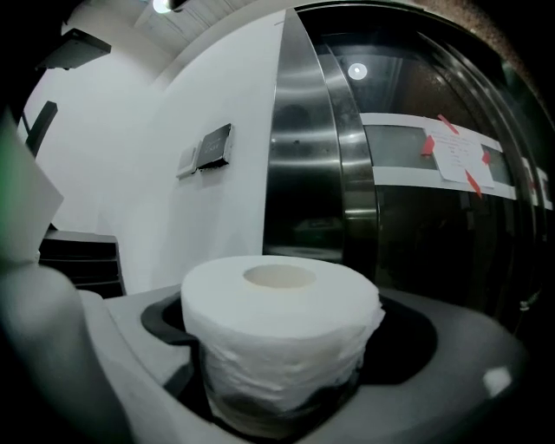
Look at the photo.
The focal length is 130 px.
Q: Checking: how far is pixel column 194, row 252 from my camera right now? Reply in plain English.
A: It's roughly 23.5 centimeters from the lens.
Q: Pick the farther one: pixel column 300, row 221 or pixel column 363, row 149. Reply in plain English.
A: I'd go with pixel column 363, row 149.
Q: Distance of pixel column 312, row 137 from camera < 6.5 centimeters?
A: Nope
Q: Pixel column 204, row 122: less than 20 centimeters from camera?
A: Nope
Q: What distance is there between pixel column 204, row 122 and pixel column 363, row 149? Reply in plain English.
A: They're about 44.3 centimeters apart.
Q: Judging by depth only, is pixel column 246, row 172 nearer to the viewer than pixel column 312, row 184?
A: Nope
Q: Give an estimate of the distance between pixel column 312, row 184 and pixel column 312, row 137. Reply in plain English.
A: Roughly 5.3 centimeters in a straight line.
